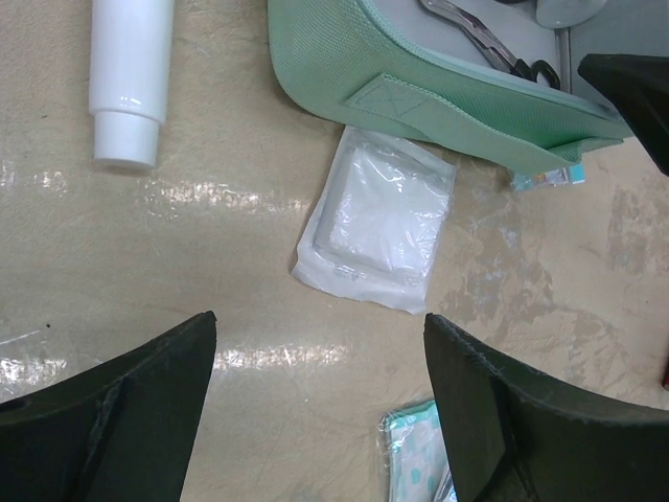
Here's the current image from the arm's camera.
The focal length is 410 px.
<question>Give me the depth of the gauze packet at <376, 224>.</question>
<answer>10 in</answer>
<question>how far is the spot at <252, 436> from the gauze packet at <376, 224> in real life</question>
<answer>6 in</answer>
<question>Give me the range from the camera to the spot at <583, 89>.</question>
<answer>12 in</answer>
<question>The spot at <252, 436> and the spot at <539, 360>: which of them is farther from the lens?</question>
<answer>the spot at <539, 360></answer>
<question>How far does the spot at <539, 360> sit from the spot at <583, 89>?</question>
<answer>9 in</answer>
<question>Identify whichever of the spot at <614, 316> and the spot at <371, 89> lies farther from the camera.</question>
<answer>the spot at <614, 316></answer>
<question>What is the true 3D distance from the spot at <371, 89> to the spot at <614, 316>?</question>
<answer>14 in</answer>
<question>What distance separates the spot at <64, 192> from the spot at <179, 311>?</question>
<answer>3 in</answer>
